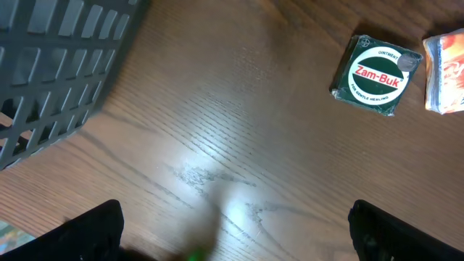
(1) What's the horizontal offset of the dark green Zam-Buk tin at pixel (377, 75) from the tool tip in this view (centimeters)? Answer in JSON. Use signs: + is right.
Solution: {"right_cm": 14.1}
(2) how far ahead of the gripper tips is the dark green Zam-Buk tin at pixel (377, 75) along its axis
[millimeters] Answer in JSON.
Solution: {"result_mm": 158}
